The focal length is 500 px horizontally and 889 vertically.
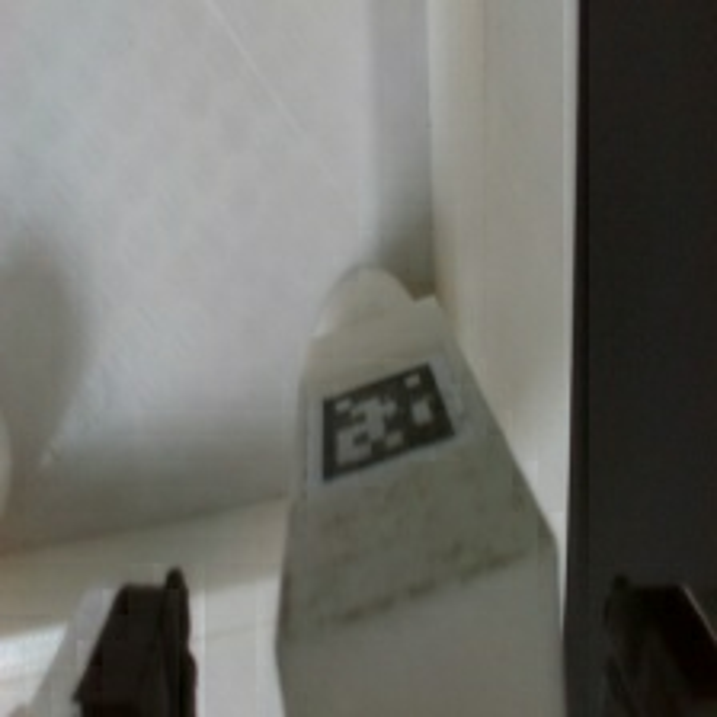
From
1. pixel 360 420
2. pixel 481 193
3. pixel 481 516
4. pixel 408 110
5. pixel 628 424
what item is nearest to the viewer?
pixel 481 516

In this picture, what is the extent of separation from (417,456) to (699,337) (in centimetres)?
12.3

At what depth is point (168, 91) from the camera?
0.423 feet

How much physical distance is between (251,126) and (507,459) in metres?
0.090

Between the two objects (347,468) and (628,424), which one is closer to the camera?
(347,468)

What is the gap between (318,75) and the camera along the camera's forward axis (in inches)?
5.17

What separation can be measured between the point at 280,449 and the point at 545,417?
0.072 meters

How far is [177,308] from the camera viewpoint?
137mm

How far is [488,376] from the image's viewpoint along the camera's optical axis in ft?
0.399

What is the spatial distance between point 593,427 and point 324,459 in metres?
0.106

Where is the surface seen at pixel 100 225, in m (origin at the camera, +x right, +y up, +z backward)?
(-0.069, 0.019, -0.132)

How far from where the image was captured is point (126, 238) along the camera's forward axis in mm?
134

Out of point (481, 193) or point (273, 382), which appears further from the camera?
point (273, 382)

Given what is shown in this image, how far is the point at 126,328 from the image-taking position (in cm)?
13.7

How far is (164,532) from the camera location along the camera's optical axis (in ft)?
0.473

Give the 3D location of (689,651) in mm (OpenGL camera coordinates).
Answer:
(46, -24, -71)

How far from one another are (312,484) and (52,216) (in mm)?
95

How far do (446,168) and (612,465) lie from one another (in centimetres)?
8.1

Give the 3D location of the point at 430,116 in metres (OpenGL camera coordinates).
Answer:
(0.017, 0.035, -0.133)

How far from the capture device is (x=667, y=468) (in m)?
0.159

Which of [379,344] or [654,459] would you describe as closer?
[379,344]

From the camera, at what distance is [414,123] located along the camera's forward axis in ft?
0.442

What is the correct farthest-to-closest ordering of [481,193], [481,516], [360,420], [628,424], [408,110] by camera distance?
[628,424]
[408,110]
[481,193]
[360,420]
[481,516]
